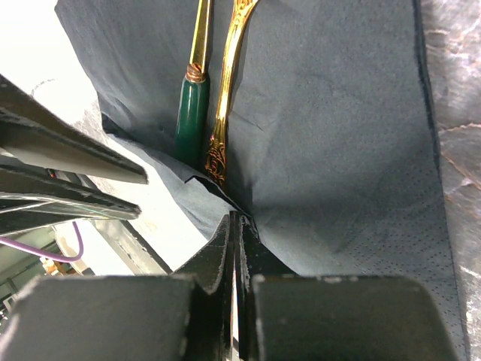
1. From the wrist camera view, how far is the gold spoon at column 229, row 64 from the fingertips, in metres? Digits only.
0.076
